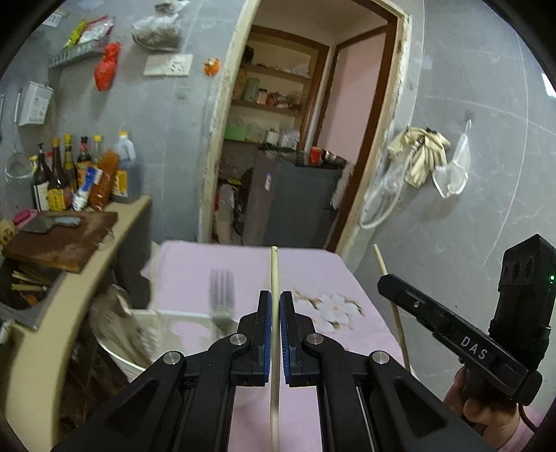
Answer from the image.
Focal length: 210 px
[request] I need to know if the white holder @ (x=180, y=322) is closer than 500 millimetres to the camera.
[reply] Yes
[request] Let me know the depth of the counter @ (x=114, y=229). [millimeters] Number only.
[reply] 476
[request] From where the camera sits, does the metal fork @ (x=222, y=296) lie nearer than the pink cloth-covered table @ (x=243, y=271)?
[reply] Yes
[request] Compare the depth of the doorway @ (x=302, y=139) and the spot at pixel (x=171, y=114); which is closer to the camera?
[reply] spot at pixel (x=171, y=114)
